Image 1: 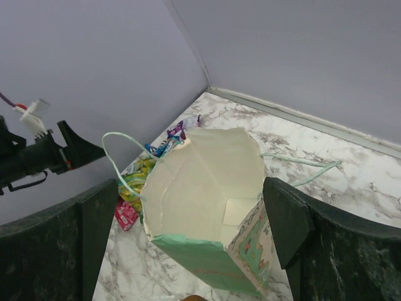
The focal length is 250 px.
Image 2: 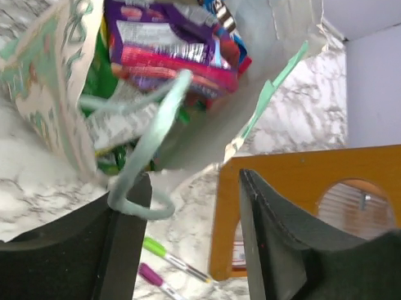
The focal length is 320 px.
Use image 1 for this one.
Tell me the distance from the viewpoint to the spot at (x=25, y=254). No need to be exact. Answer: 3 in
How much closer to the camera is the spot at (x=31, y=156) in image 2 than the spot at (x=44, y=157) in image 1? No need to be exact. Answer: 5 in
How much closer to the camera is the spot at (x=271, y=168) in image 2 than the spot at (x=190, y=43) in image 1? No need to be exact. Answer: 16 in
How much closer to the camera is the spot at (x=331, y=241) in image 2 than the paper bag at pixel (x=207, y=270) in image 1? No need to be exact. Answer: 13 in
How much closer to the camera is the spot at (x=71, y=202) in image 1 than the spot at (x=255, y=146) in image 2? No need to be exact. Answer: 20 in
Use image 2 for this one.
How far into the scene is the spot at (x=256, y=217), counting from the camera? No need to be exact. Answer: 4 in
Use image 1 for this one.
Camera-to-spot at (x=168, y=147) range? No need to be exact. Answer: 29 in
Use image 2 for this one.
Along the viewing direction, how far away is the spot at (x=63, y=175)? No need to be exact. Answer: 15 in
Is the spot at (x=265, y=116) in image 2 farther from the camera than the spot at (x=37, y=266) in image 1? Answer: yes
